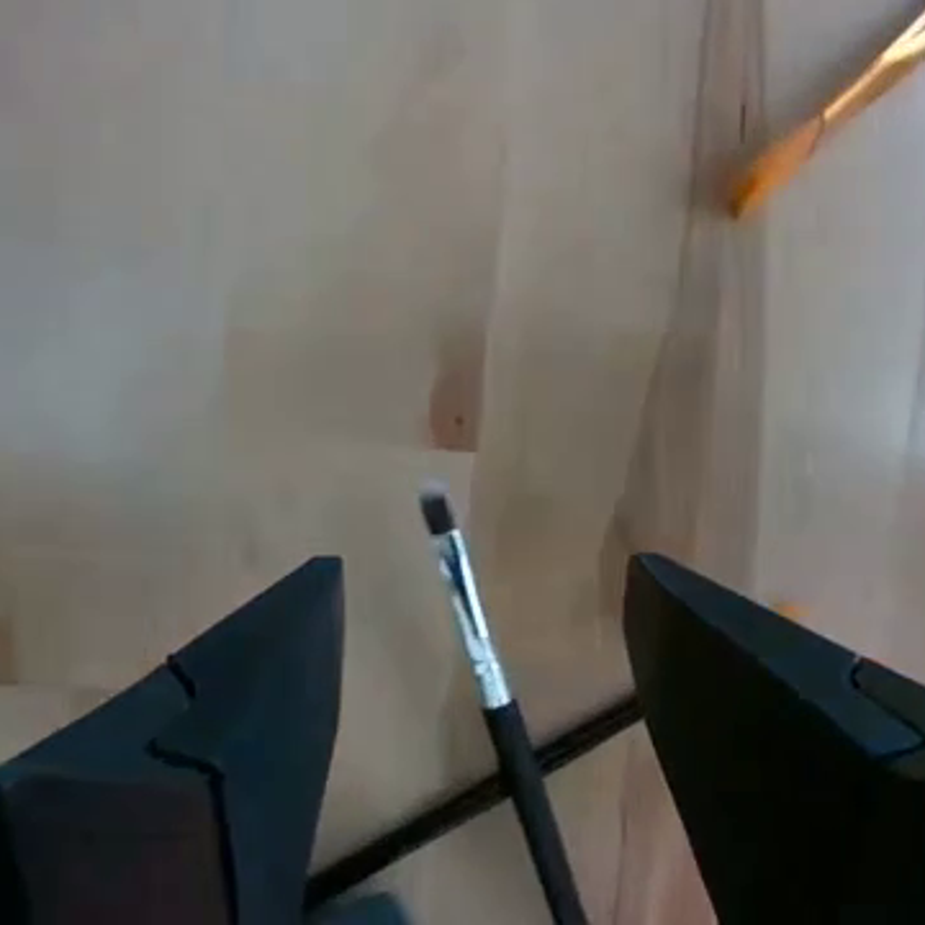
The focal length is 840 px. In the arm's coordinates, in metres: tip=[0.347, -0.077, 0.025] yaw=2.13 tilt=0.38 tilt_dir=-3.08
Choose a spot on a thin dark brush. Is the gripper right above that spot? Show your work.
Thin dark brush: at (489, 674)
Going straight down, the gripper lands at: (448, 557)
Offset right in the picture ≈ 0.007 m
Offset up in the picture ≈ -0.020 m
Picture right, in the arm's axes = (cos(yaw), sin(yaw)) = (cos(2.13), sin(2.13)) = (-0.531, 0.848)
Picture up, in the arm's axes = (-sin(yaw), cos(yaw)) = (-0.848, -0.531)
Move = offset right × picture right + offset up × picture up = 0.007 × (-0.531, 0.848) + (-0.020) × (-0.848, -0.531) = (0.013, 0.017) m
New position = tip + move = (0.347, -0.077) + (0.013, 0.017) = (0.360, -0.060) m
Length of the move = √(0.013² + 0.017²) = 0.021 m
Lined up (within 0.02 m)? 0.021 ≥ 0.02, so no
